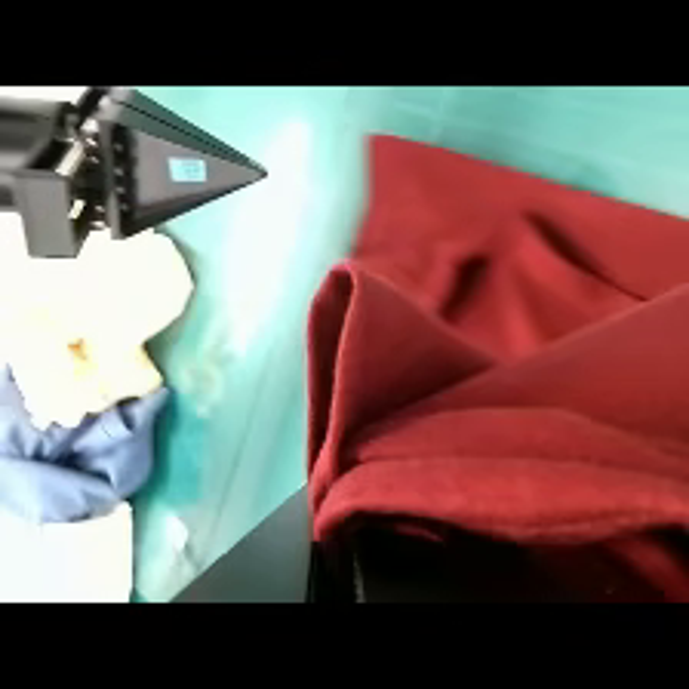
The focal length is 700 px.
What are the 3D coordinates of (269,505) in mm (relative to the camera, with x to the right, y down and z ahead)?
(-25, 104, 592)

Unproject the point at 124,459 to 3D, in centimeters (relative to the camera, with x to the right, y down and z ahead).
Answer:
(-16.7, 7.4, 67.5)

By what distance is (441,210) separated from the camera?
1.530ft

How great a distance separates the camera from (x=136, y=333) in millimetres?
660

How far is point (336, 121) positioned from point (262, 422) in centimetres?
24.5

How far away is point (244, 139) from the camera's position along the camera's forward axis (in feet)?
1.934

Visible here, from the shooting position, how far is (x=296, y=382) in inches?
22.19

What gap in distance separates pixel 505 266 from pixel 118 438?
399 mm

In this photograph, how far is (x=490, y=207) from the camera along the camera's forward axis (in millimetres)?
447

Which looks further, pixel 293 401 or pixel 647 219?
pixel 293 401

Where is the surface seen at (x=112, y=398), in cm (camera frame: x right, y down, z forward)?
(-17.9, 1.5, 67.3)

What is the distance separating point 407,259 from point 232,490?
0.266 metres

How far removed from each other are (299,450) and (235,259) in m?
0.174

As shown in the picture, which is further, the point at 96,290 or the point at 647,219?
the point at 96,290

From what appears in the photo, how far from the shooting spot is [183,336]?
0.660 meters

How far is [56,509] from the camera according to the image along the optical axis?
69.2cm

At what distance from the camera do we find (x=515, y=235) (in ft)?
1.432

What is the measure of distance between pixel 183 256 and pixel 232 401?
0.479 feet

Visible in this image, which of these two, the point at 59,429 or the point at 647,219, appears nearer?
the point at 647,219

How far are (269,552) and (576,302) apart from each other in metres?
0.339

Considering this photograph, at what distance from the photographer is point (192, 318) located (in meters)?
0.649
